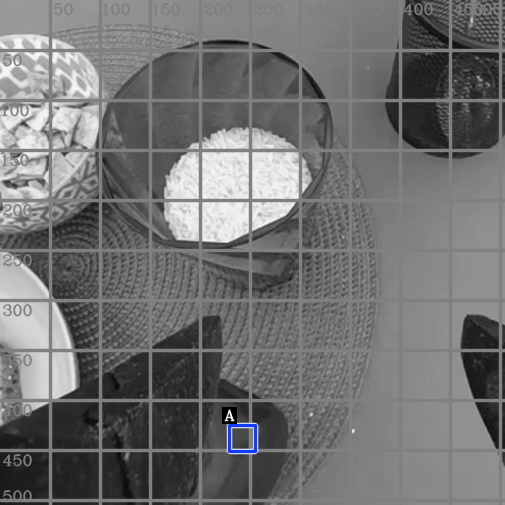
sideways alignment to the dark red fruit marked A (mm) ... left by 31
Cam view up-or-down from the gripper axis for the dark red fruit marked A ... down
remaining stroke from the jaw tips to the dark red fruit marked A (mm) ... 38
